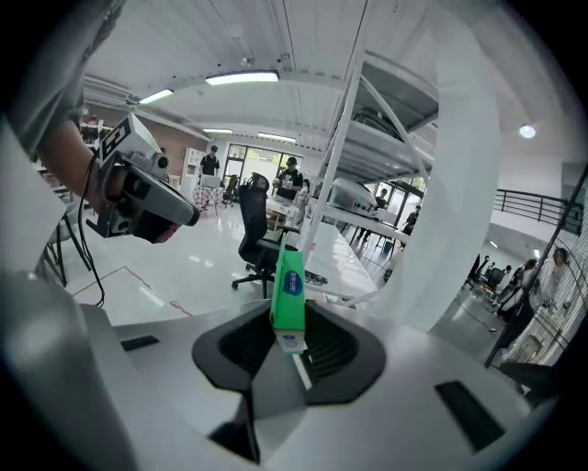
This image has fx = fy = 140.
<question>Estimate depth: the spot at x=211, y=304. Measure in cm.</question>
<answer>108.2</answer>
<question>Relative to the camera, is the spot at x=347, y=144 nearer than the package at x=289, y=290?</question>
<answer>no</answer>
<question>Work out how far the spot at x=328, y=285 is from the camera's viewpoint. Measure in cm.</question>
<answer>79.0</answer>
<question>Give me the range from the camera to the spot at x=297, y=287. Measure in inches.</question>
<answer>3.8</answer>
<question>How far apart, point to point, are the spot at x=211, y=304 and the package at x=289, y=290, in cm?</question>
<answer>137.8</answer>
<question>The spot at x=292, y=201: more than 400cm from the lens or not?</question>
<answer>no</answer>
